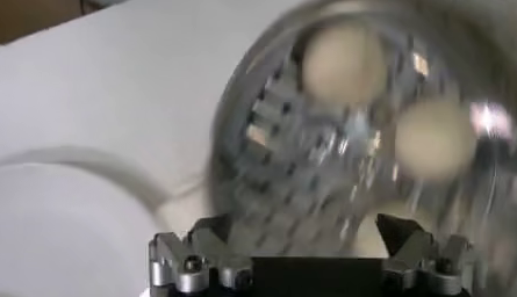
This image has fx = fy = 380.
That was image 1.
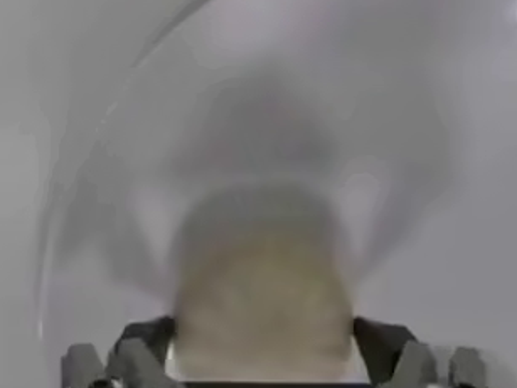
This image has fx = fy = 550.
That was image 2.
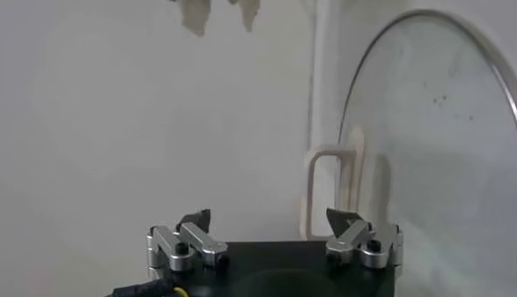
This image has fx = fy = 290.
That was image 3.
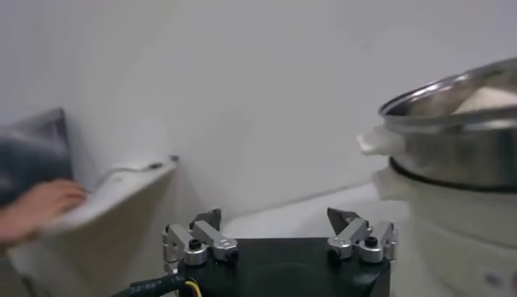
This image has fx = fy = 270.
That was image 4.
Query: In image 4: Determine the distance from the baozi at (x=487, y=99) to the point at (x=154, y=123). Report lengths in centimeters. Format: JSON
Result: {"result_cm": 70.3}
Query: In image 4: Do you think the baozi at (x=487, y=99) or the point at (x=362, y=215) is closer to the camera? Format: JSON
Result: {"result": "baozi at (x=487, y=99)"}
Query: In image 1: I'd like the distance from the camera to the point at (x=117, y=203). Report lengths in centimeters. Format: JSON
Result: {"result_cm": 48.4}
